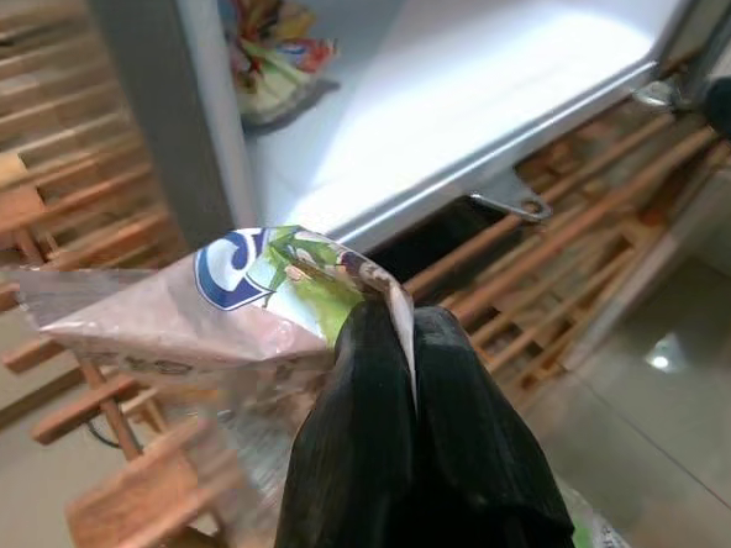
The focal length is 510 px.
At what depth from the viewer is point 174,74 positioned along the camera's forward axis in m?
0.151

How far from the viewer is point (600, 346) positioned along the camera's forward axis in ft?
3.067

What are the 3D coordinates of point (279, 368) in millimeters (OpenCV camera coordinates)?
(-19, 20, 109)

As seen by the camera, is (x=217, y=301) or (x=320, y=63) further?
(x=320, y=63)

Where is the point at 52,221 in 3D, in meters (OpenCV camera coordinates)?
(-0.182, -0.031, 0.289)

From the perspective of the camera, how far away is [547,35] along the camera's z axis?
14.81 inches

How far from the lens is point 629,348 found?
37.11 inches

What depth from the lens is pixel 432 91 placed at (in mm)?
326

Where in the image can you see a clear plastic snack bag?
[226, 299]

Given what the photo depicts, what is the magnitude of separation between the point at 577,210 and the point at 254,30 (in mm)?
228

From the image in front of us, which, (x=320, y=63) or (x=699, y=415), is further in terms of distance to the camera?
(x=699, y=415)

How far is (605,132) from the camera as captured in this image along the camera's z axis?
37.2cm

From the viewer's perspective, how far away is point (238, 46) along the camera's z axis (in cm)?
26.6

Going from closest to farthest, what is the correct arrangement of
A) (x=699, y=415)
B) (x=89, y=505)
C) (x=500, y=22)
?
(x=89, y=505) → (x=500, y=22) → (x=699, y=415)

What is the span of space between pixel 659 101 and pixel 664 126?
2.2cm

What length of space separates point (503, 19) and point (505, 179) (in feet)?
0.511

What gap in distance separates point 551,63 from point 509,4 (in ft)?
0.268

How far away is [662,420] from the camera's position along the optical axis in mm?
879
